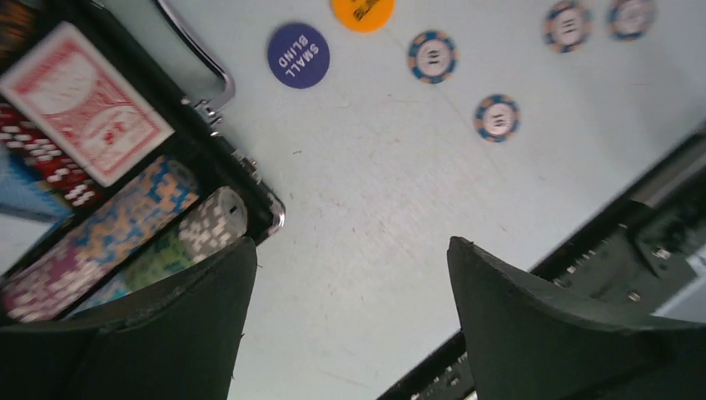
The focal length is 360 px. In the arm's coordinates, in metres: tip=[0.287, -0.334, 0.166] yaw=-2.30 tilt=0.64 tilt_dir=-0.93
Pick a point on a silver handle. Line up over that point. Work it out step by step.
Silver handle: pixel (214, 104)
Spot straight below the gripper: (324, 174)
Offset right in the picture ≈ -0.083 m
Offset up in the picture ≈ 0.059 m
Picture right, in the arm's axes = (cos(yaw), sin(yaw)) = (cos(-2.30), sin(-2.30)) = (-0.666, -0.746)
Picture up, in the arm's axes = (-sin(yaw), cos(yaw)) = (0.746, -0.666)
Move = offset right × picture right + offset up × picture up = -0.083 × (-0.666, -0.746) + 0.059 × (0.746, -0.666) = (0.099, 0.023) m
Target = tip + move = (0.287, -0.334) + (0.099, 0.023) = (0.386, -0.311) m
Length of the move = √(0.099² + 0.023²) = 0.102 m
Lined up before the move (within 0.02 m)? 0.102 ≥ 0.02, so no
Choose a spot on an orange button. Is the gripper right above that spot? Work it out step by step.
Orange button: pixel (369, 18)
Spot straight below the gripper: (324, 174)
Offset right in the picture ≈ 0.037 m
Offset up in the picture ≈ 0.122 m
Picture right, in the arm's axes = (cos(yaw), sin(yaw)) = (cos(-2.30), sin(-2.30)) = (-0.666, -0.746)
Picture up, in the arm's axes = (-sin(yaw), cos(yaw)) = (0.746, -0.666)
Move = offset right × picture right + offset up × picture up = 0.037 × (-0.666, -0.746) + 0.122 × (0.746, -0.666) = (0.066, -0.109) m
Target = tip + move = (0.287, -0.334) + (0.066, -0.109) = (0.353, -0.443) m
Length of the move = √(0.066² + (-0.109)²) = 0.127 m
Lined up (within 0.02 m)? 0.127 ≥ 0.02, so no
